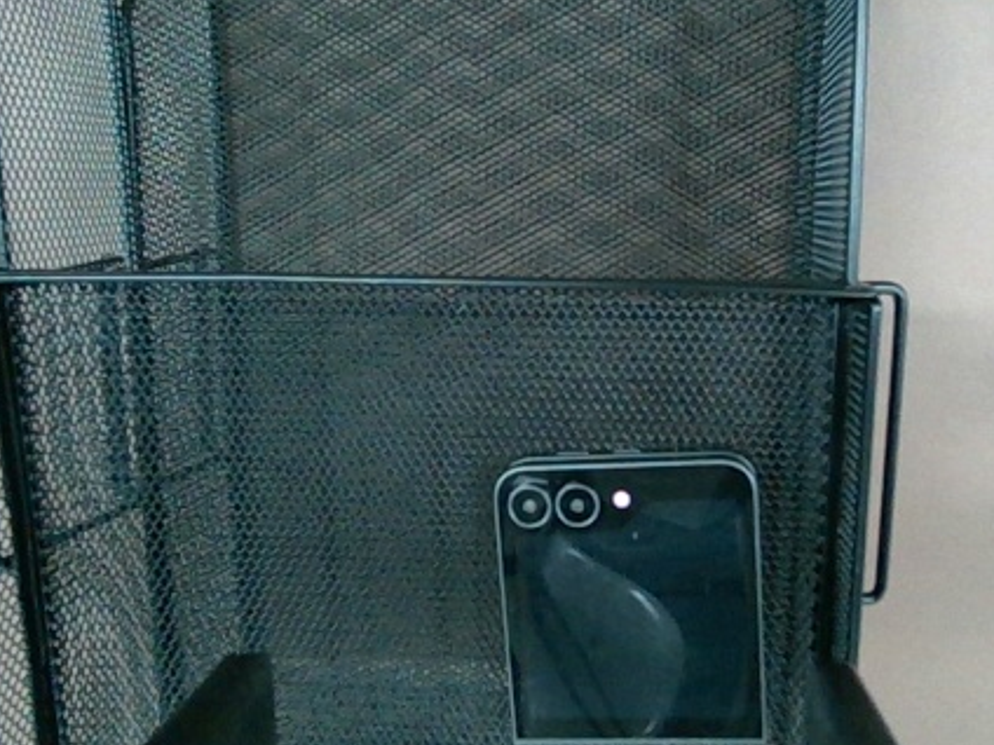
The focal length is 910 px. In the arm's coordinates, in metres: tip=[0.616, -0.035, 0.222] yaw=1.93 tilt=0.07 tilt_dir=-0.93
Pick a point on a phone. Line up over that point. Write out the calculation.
Phone: at (627, 549)
Going straight down, the gripper lands at: (587, 532)
Gap right in the image ≈ 0.011 m
Gap up in the image ≈ -0.005 m
Image right, in the arm's axes = (cos(yaw), sin(yaw)) = (cos(1.93), sin(1.93)) = (-0.352, 0.936)
Image up, in the arm's axes = (-sin(yaw), cos(yaw)) = (-0.936, -0.352)
Move = gap right · image right + gap up · image up = 0.011 · (-0.352, 0.936) + (-0.005) · (-0.936, -0.352) = (0.001, 0.012) m
New position = tip + move = (0.616, -0.035) + (0.001, 0.012) = (0.617, -0.023) m
Length of the move = √(0.001² + 0.012²) = 0.012 m
Lined up already (within 0.02 m)? 0.012 < 0.02, so yes
